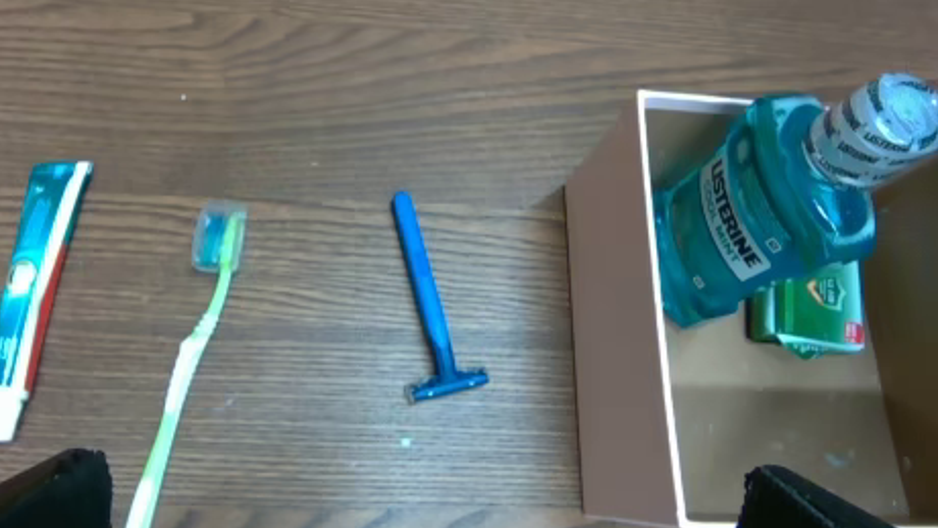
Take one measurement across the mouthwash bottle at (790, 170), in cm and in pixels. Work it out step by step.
True size ≈ 7.0 cm
Edges: (760, 98), (829, 264)
Apparent size = sqrt((829 - 760)^2 + (264 - 98)^2) = 180 px
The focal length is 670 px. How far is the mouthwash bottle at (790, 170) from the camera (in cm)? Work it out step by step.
Depth = focal length * true size / apparent size = 670 * 7.0 / 180 = 26.1 cm
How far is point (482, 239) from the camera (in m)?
0.38
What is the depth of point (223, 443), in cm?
32.2
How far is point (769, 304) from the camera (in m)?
0.36
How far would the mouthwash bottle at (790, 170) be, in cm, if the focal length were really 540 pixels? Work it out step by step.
Depth = focal length * true size / apparent size = 540 * 7.0 / 180 = 21.0 cm
